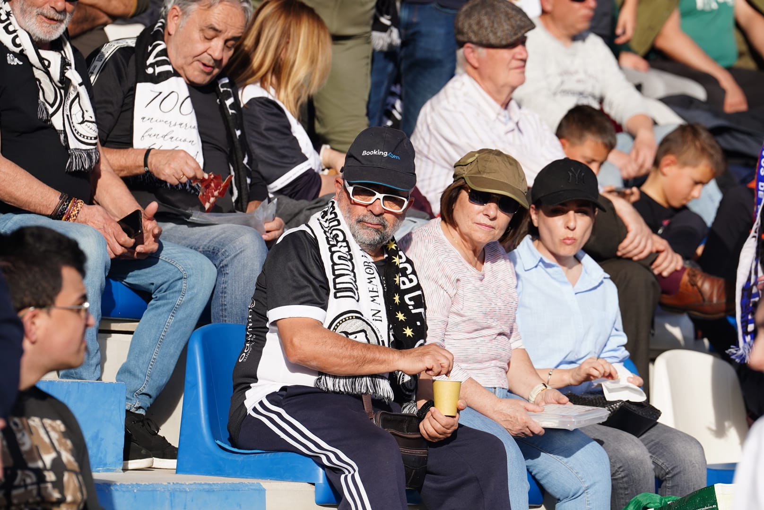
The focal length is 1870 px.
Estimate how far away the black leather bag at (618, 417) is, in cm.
751.6
